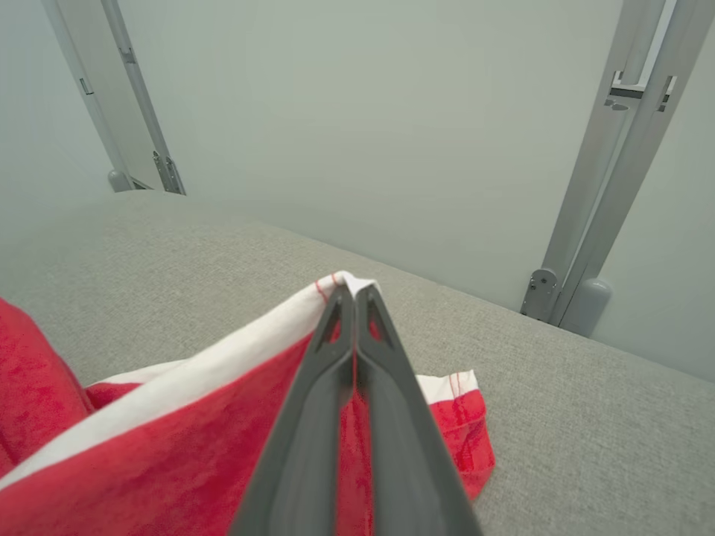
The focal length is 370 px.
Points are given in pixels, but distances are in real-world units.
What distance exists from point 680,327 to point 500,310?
0.335 metres

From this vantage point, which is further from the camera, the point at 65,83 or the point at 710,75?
the point at 65,83

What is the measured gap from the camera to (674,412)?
9.50 inches

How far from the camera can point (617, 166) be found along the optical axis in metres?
0.440

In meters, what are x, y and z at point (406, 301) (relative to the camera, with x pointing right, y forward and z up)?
(0.043, 0.327, -0.030)

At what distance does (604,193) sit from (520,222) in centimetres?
10.7

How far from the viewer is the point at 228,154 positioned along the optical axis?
846 millimetres

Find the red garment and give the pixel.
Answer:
[162, 477]

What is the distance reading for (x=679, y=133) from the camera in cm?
39.1

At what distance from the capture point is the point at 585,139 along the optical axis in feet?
1.446

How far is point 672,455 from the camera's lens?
0.214 metres

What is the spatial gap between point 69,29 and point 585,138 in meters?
1.039

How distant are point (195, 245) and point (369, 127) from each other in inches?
13.50

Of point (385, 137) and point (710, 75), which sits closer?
point (710, 75)

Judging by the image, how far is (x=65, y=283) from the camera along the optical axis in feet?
1.145

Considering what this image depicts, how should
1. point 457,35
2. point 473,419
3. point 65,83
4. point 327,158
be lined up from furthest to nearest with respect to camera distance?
point 65,83
point 327,158
point 457,35
point 473,419

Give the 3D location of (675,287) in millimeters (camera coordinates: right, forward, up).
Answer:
(402, 471, -25)

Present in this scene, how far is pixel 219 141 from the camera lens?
0.842 m
